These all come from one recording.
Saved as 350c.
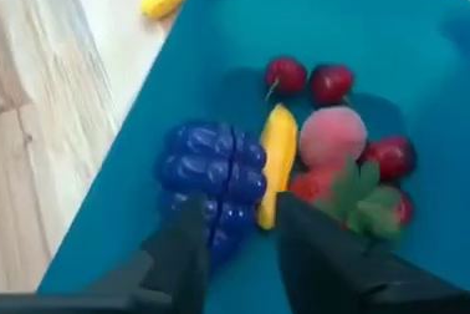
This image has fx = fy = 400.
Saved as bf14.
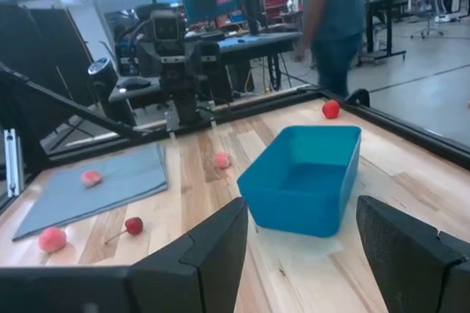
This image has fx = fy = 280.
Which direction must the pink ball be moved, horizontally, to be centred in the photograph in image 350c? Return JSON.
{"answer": "left"}
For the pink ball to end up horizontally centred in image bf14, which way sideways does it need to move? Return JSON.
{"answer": "right"}
